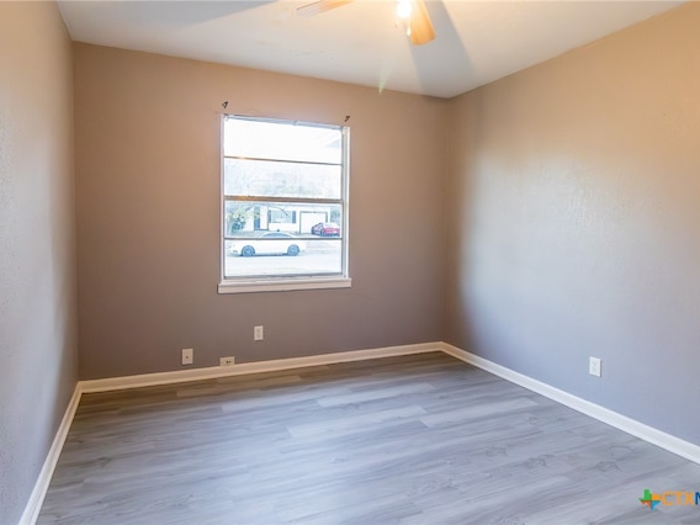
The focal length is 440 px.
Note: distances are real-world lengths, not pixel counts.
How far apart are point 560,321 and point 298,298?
2099 mm

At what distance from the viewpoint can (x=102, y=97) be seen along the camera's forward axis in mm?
3199

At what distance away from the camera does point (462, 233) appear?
4246 mm

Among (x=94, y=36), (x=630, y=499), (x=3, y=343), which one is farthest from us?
(x=94, y=36)

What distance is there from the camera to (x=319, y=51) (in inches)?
127

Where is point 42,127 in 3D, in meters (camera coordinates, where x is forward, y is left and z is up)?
(2.21, 1.53, 0.67)

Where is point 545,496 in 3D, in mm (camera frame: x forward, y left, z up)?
(2080, -916, -1095)

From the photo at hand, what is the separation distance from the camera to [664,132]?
8.43 feet

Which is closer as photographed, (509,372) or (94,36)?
(94,36)

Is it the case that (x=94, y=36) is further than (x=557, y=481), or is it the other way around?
(x=94, y=36)

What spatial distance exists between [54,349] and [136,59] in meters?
2.14

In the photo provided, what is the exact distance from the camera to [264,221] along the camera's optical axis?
3.79 metres

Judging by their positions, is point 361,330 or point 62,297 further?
point 361,330

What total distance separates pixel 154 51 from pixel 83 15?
590 millimetres

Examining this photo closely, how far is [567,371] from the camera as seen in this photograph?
10.5 ft

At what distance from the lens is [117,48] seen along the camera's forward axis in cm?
321

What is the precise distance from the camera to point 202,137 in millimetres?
3479

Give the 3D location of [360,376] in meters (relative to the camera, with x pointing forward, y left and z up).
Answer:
(3.71, -0.09, -0.95)

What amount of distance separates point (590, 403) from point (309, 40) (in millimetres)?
3143

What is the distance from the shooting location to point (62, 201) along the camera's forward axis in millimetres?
2701

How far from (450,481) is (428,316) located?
7.71ft

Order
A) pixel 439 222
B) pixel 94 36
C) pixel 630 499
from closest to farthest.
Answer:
pixel 630 499 < pixel 94 36 < pixel 439 222

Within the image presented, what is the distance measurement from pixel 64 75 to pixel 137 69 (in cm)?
58
